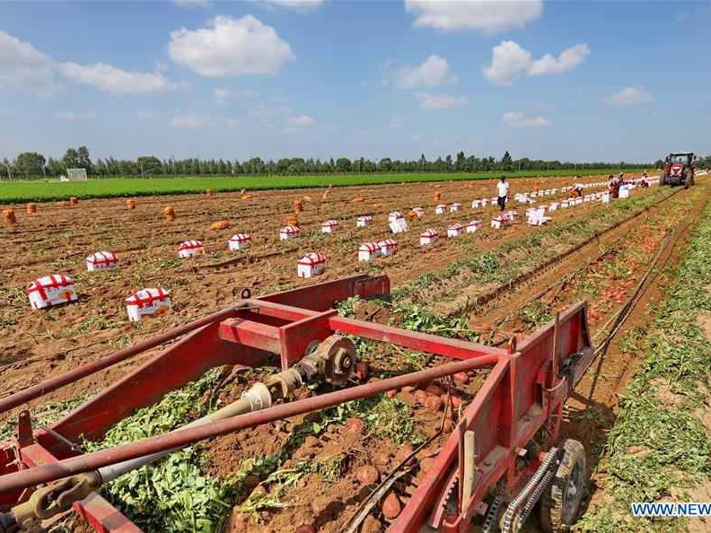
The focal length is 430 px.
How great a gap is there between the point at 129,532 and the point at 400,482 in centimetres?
161

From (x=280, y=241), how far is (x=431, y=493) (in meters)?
12.2

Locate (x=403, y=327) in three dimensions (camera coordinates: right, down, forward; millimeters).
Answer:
(544, 693, 4817)

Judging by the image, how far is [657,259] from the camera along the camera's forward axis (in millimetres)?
11460

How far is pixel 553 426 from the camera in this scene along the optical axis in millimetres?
3677

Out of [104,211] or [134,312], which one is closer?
[134,312]

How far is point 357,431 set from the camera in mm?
3331

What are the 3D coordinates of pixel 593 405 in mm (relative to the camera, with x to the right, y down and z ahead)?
(2851, 1659, 5033)

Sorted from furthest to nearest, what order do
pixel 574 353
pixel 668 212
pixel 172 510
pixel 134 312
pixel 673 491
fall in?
pixel 668 212 → pixel 134 312 → pixel 574 353 → pixel 673 491 → pixel 172 510

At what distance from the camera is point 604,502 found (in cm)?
356

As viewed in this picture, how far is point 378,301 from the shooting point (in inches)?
202

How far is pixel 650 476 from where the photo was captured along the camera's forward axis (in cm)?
356

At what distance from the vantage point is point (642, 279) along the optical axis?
9.59 meters

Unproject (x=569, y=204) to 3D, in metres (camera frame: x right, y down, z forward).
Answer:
(12.27, -3.57, 24.15)

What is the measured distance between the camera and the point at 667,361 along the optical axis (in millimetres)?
5382

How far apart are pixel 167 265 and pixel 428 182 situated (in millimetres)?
45649

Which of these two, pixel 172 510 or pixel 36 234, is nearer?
pixel 172 510

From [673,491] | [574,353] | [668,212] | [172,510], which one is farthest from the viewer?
[668,212]

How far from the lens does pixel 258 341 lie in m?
3.68

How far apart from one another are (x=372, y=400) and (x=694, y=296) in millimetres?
7296

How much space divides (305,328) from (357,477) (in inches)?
47.7

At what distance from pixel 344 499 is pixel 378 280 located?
3228 millimetres

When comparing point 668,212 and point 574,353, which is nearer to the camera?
point 574,353
